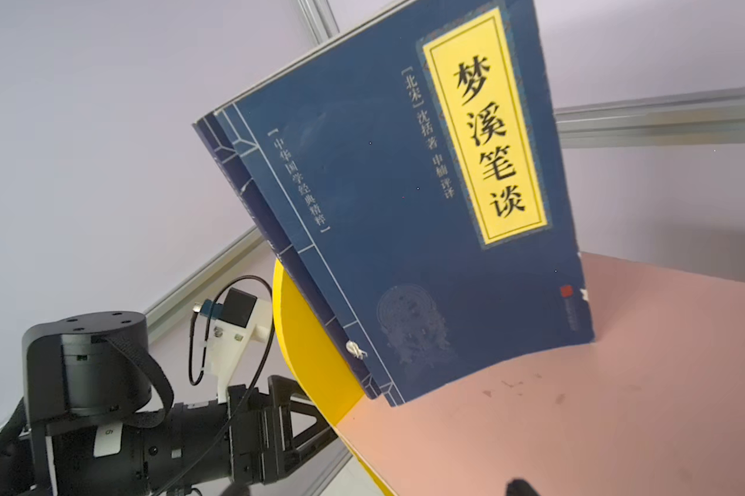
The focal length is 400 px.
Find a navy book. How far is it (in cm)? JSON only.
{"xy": [386, 155], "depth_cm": 17.8}
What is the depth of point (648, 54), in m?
0.347
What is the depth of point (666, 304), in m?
0.232
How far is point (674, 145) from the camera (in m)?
0.363
